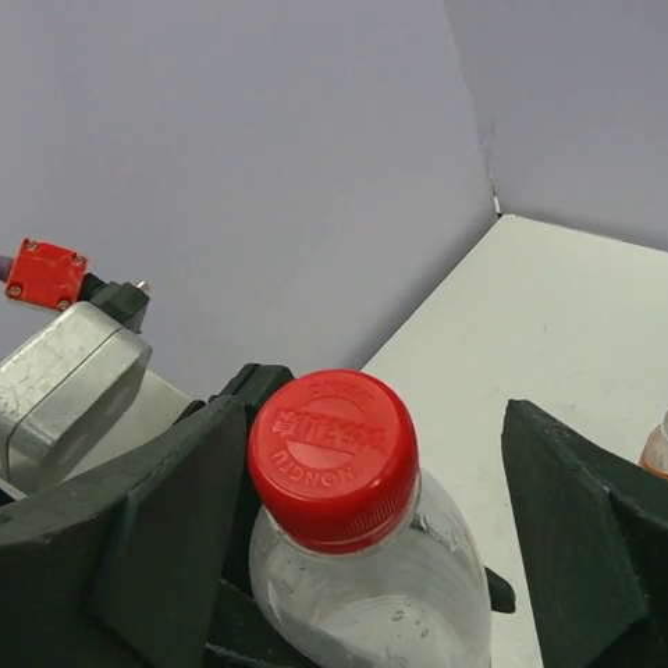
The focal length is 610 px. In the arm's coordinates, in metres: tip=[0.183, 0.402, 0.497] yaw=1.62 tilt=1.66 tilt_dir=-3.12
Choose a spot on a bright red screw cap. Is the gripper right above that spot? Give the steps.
Bright red screw cap: pixel (333, 437)
Spot straight below the gripper: below the picture
Error right in the picture ≈ 0.001 m
Error up in the picture ≈ -0.024 m (measured parallel to the ground, though from here the point appears above the landing spot)
Picture right, in the arm's axes = (cos(yaw), sin(yaw)) = (cos(1.62), sin(1.62)) = (-0.049, 0.999)
Picture up, in the arm's axes = (-sin(yaw), cos(yaw)) = (-0.999, -0.049)
Move = error right · picture right + error up · picture up = 0.001 · (-0.049, 0.999) + (-0.024) · (-0.999, -0.049) = (0.024, 0.002) m
Goal = tip + move = (0.183, 0.402) + (0.024, 0.002) = (0.207, 0.404) m
Distance to move = √(0.024² + 0.002²) = 0.024 m
Lined up (within 0.02 m)? 0.024 ≥ 0.02, so no
